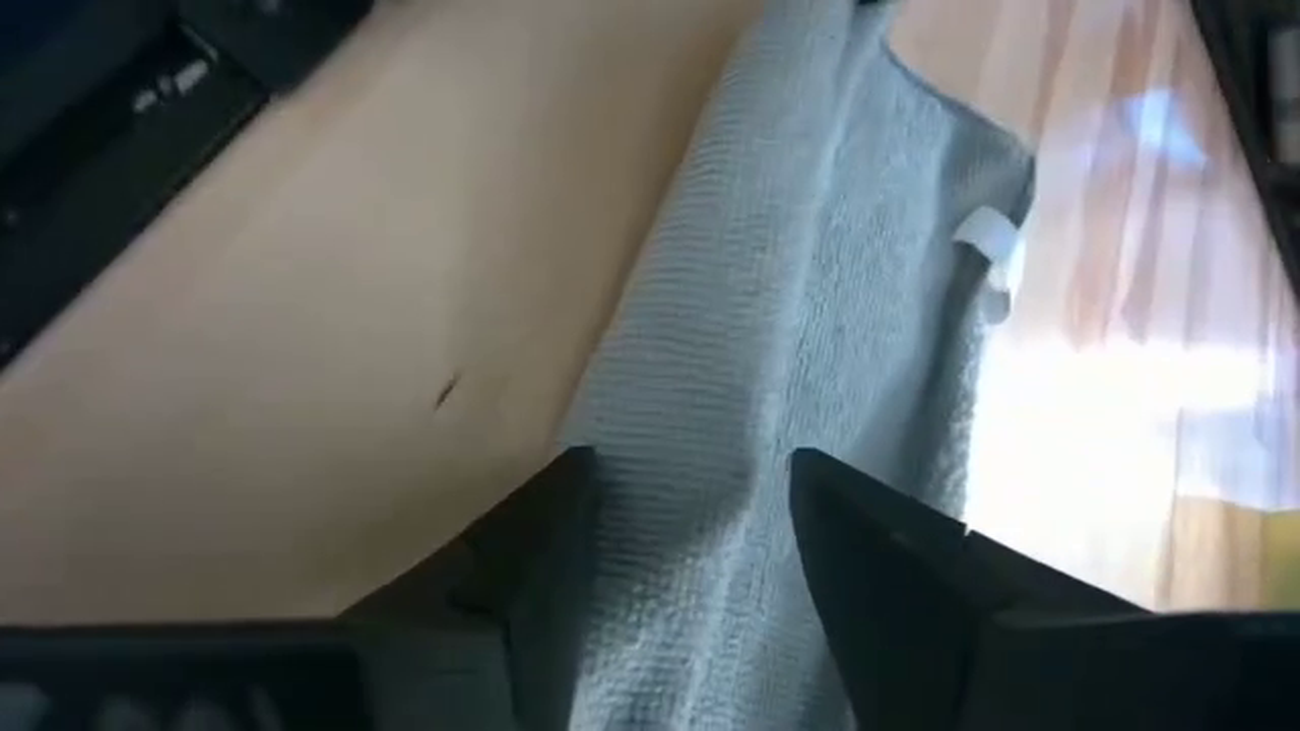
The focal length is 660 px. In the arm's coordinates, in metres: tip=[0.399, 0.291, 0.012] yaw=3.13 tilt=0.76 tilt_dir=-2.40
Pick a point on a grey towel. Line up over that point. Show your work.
Grey towel: at (793, 342)
Going straight down, the gripper lands at: (663, 474)
Offset right in the image ≈ 0.038 m
Offset up in the image ≈ 0.028 m
Image right, in the arm's axes = (cos(yaw), sin(yaw)) = (cos(3.13), sin(3.13)) = (-1.000, 0.012)
Image up, in the arm's axes = (-sin(yaw), cos(yaw)) = (-0.012, -1.000)
Move = offset right × image right + offset up × image up = 0.038 × (-1.000, 0.012) + 0.028 × (-0.012, -1.000) = (-0.038, -0.028) m
Target = tip + move = (0.399, 0.291) + (-0.038, -0.028) = (0.361, 0.263) m
Length of the move = √((-0.038)² + (-0.028)²) = 0.047 m
Already lined up (within 0.02 m)? 0.047 ≥ 0.02, so no
